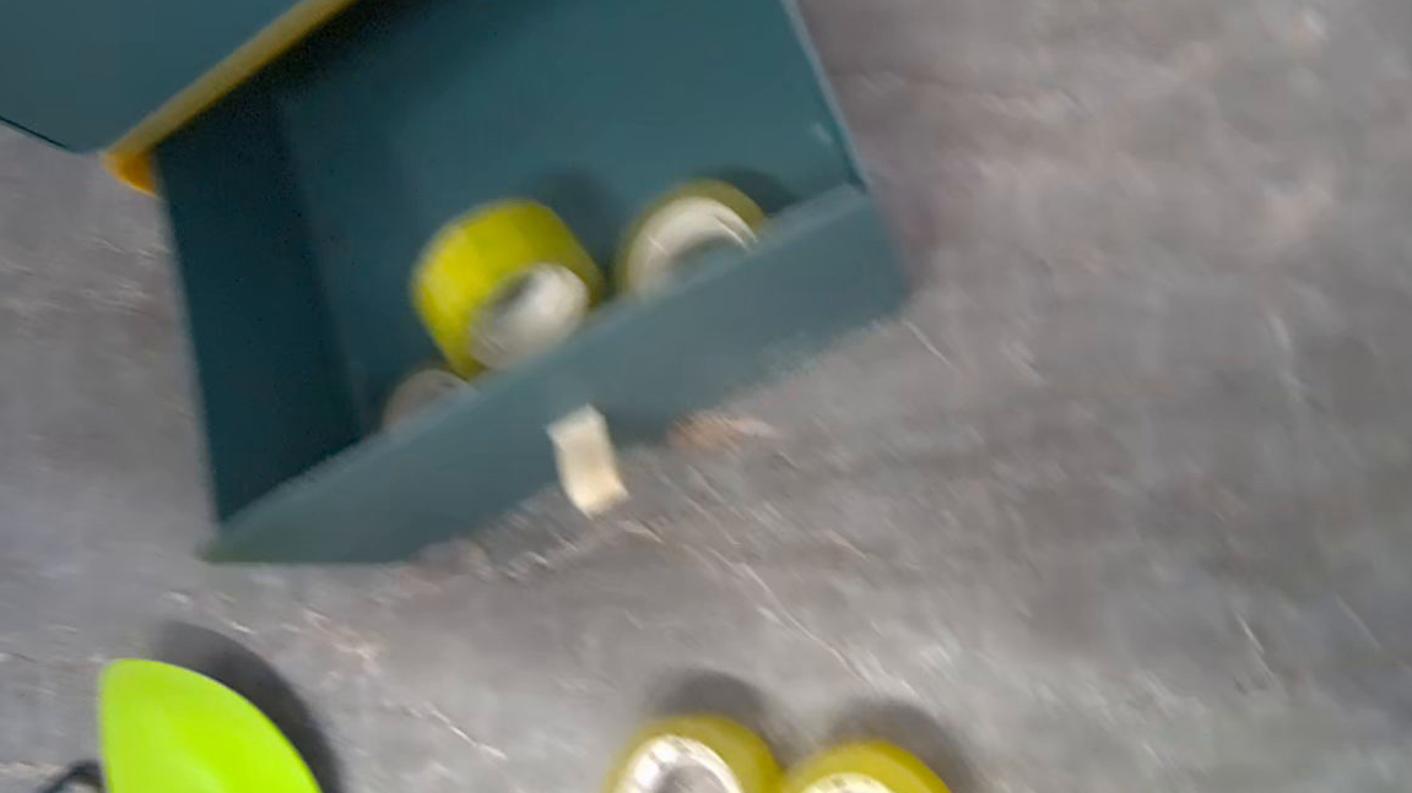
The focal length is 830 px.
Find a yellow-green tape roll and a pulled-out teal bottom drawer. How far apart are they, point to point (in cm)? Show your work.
Yellow-green tape roll: at (508, 280), depth ≈ 21.5 cm
Pulled-out teal bottom drawer: at (582, 60), depth ≈ 26.7 cm
Difference across the image ≈ 7.8 cm
Depth difference = 26.7 - 21.5 = 5.2 cm
Distance = √(difference across the image² + depth difference²) = √(7.8² + 5.2²) = 9.4 cm
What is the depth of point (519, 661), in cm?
24.7
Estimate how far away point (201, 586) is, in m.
0.287
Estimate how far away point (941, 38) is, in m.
0.237
